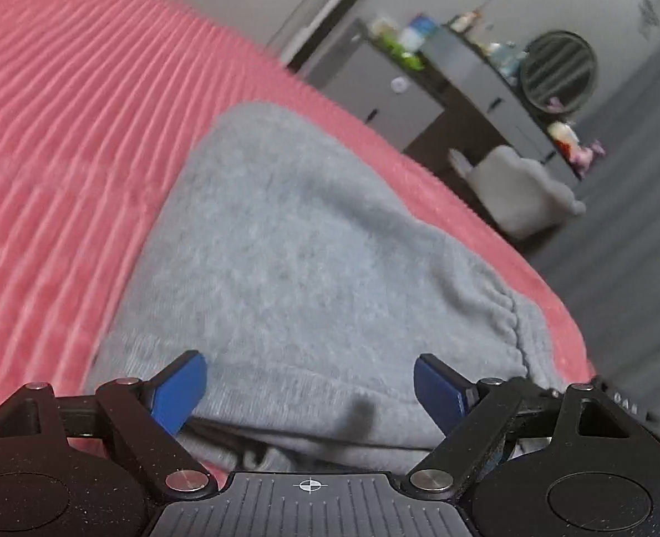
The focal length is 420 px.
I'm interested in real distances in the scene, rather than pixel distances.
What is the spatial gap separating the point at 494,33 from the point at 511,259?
1.28 m

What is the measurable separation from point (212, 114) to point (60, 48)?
0.515 feet

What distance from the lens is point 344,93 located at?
134.3 cm

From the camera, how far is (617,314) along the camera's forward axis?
4.028ft

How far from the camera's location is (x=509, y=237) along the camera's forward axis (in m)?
1.61

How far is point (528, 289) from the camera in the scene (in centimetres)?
68.7

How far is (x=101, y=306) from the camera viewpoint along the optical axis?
18.6 cm

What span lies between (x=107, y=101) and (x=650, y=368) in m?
1.51

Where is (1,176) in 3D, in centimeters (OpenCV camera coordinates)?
(-18.3, -5.1, 17.6)

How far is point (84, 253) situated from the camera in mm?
194

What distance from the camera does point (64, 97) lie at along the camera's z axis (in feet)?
0.79

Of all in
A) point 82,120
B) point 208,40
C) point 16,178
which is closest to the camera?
point 16,178

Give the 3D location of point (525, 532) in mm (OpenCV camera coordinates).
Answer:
(30, 39, 48)

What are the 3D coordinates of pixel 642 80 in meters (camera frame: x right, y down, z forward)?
(1.516, -0.891, 1.438)

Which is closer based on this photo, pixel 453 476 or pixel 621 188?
pixel 453 476

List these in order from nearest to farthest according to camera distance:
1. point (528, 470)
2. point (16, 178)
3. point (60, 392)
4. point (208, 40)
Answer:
point (528, 470)
point (60, 392)
point (16, 178)
point (208, 40)

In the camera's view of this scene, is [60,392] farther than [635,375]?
No

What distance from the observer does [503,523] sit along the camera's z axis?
5.1cm

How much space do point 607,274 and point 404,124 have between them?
948mm

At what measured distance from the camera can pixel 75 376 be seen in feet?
0.51

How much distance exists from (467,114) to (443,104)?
0.13 metres

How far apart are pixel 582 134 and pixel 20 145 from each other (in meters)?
2.14
